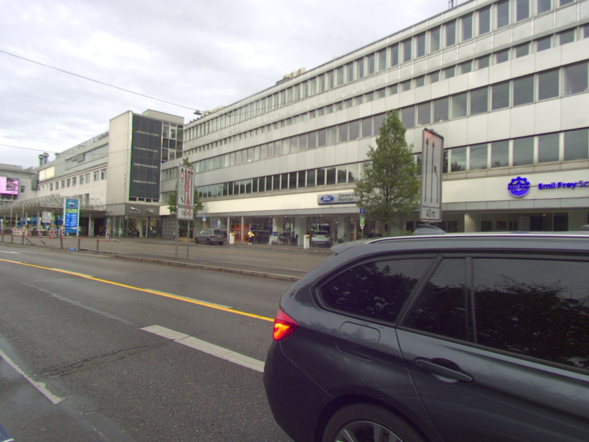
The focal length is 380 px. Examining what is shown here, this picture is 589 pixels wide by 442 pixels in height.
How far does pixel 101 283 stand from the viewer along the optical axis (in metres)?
9.44

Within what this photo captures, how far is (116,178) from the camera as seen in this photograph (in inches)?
2355

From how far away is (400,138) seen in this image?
2550cm

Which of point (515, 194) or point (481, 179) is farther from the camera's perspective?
point (481, 179)

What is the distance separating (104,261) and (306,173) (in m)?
23.4

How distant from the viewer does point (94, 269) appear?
40.4 ft

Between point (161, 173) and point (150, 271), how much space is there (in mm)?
52613

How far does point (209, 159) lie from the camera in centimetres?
5006

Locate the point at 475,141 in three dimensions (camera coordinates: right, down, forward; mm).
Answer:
(11375, -4852, 24569)

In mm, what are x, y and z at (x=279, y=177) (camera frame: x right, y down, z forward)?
(-1695, -4745, 43152)

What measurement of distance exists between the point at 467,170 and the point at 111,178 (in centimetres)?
5498

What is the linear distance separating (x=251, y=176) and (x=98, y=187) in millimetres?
38563

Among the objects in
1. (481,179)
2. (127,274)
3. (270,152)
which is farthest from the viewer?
(270,152)

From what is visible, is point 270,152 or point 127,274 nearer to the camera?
point 127,274

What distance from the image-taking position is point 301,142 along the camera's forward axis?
130ft

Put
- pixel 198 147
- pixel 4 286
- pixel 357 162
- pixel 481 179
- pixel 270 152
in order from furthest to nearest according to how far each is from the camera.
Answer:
pixel 198 147, pixel 270 152, pixel 357 162, pixel 481 179, pixel 4 286

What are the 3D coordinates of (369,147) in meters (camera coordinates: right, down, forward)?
(5.92, -5.70, 30.66)

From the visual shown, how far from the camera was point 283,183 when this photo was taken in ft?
142

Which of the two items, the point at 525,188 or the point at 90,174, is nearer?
the point at 525,188

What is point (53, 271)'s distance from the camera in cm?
1202

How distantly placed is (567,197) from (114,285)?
22.4 metres

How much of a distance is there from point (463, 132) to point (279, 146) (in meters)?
21.1

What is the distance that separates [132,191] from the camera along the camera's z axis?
190 ft
